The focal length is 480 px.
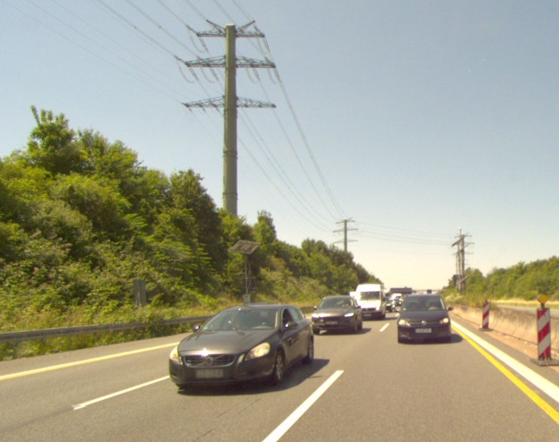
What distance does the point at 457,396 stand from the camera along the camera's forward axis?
699 cm

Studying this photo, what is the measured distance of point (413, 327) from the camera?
46.8 ft

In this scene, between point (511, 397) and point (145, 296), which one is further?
point (145, 296)

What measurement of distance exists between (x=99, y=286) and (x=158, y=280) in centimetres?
523

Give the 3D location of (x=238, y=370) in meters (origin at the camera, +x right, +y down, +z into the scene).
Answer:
(-0.57, 2.40, 7.93)

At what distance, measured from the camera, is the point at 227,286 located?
4546cm

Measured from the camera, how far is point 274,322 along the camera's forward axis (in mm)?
10275

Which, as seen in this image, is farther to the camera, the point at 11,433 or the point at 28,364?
the point at 28,364

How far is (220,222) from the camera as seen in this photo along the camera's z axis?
5018 centimetres

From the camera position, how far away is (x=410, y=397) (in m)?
7.24

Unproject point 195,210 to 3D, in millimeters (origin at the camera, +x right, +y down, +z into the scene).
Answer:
(-7008, -623, 50590)

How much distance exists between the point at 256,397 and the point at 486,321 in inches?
522

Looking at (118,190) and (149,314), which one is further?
(118,190)

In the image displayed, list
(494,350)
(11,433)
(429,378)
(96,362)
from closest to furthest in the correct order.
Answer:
(11,433), (429,378), (494,350), (96,362)

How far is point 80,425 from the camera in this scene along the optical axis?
24.1ft

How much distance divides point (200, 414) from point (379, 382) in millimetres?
3307

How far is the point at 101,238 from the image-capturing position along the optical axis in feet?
109

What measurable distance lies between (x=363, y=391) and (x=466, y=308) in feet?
74.5

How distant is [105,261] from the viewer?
29960 millimetres

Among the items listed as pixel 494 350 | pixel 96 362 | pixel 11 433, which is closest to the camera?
pixel 11 433

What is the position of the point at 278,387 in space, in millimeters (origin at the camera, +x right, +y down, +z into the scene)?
(36, 2911, 8442)

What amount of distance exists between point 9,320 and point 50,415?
42.6 ft

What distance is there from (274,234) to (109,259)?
157 ft
